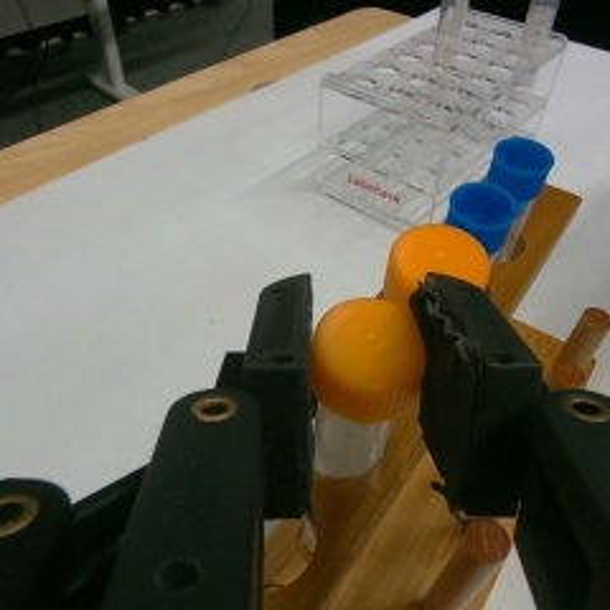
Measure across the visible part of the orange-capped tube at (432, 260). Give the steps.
Physical size ≈ 1.8 cm
Edge pixels: (387, 269), (484, 250)
Size in pixels = √((484 - 387)² + (269 - 250)²) = 99 px
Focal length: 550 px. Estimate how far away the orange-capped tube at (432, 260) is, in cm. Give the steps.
Distance = focal length · physical size / size in pixels = 550 · 1.8 / 99 = 10.0 cm
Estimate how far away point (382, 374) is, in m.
0.083
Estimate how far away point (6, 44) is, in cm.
187.3
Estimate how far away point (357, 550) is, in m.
0.101
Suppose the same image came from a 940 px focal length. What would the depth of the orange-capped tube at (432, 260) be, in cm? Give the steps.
Distance = focal length · physical size / size in pixels = 940 · 1.8 / 99 = 17.1 cm
